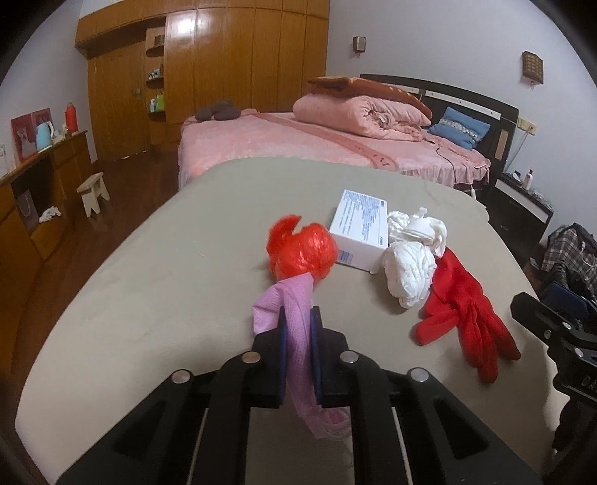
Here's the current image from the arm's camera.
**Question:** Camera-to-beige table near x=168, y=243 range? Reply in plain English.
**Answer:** Close to 0.226 m.

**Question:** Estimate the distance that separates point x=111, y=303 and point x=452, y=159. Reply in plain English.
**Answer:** I'd say 1.499 m.

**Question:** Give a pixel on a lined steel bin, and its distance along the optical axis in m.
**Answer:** I can't find the lined steel bin in this picture.

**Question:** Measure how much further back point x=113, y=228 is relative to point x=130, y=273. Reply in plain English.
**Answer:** About 0.978 m.

